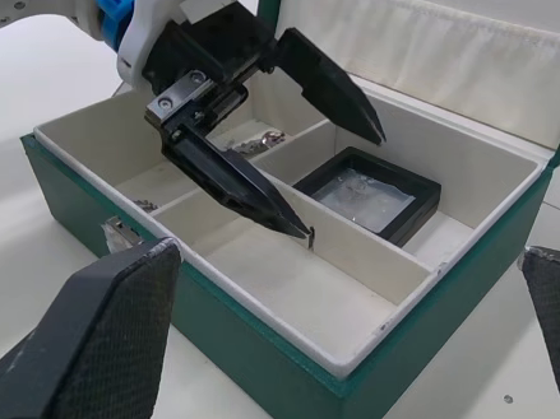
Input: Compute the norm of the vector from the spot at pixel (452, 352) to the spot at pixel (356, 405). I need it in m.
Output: 0.082
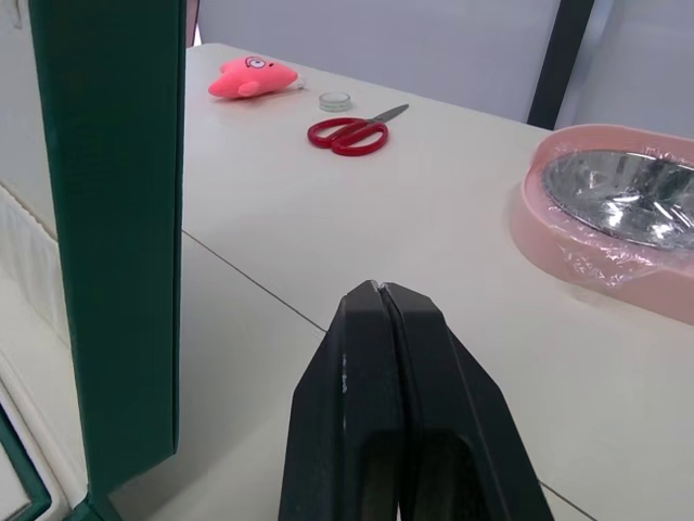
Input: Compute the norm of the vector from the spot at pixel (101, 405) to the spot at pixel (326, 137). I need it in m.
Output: 0.384
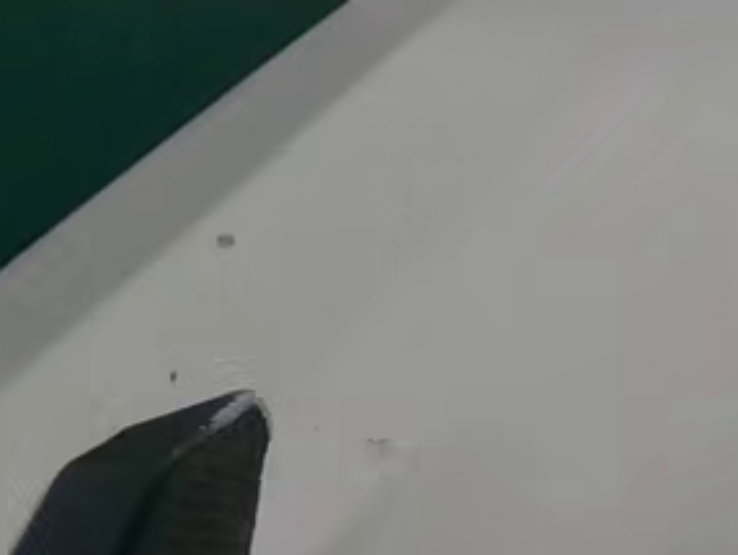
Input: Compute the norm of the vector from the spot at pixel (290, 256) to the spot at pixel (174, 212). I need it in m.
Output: 0.032
